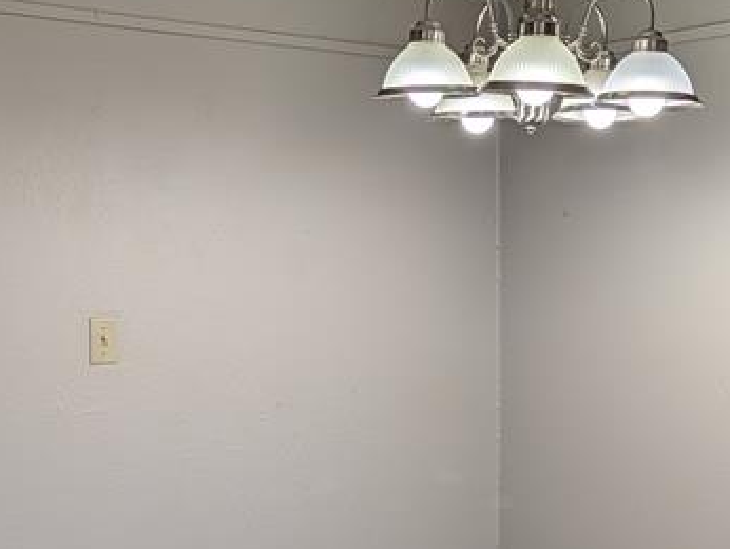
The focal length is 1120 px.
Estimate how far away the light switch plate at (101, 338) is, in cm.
270.1
